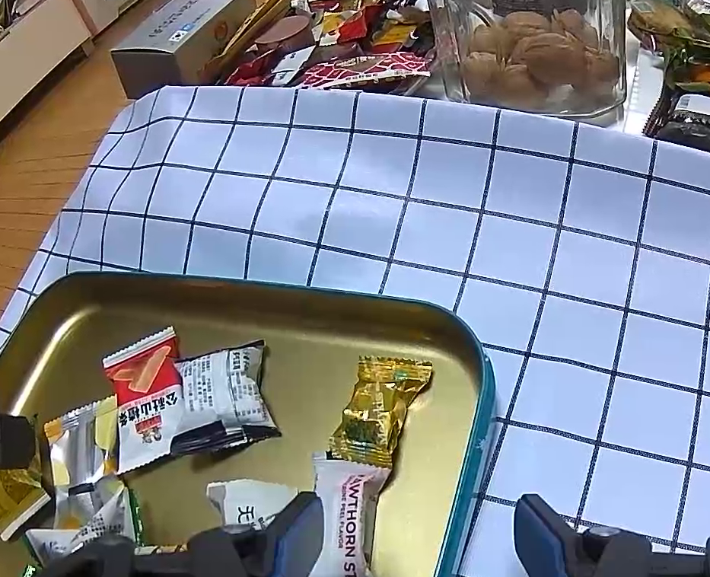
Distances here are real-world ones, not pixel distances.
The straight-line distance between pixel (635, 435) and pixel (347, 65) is 12 inches.
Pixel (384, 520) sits 9 inches from the camera.
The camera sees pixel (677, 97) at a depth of 12 inches.
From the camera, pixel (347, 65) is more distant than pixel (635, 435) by 7 inches.
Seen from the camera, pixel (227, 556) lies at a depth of 3 inches.
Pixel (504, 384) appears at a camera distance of 10 inches.
